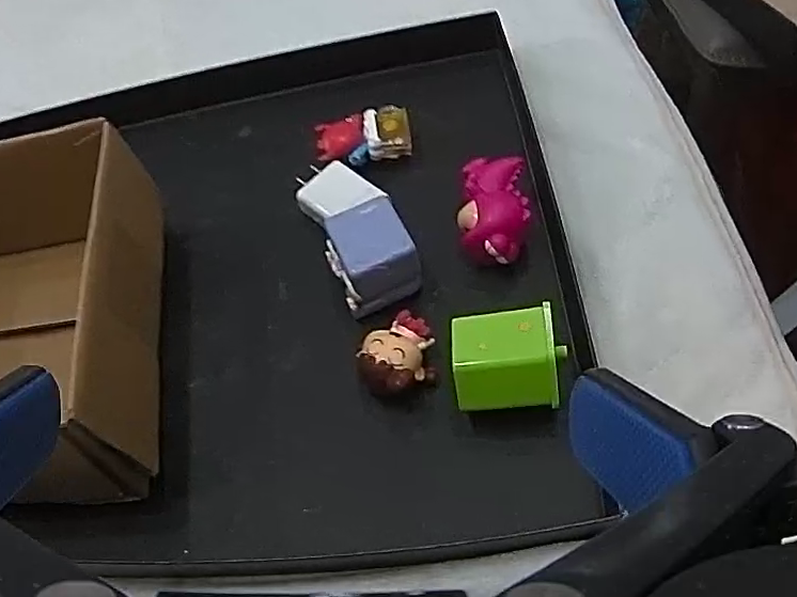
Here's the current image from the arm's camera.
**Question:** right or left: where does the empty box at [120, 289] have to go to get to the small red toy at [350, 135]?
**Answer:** right

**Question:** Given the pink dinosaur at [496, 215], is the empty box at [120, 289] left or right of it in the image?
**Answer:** left

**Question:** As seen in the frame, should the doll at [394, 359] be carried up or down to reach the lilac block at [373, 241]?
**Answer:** up

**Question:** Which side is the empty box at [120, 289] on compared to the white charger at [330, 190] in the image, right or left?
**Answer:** left

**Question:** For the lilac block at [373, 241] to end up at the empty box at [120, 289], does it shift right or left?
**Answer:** left

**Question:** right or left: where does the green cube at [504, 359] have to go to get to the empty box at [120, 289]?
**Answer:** left

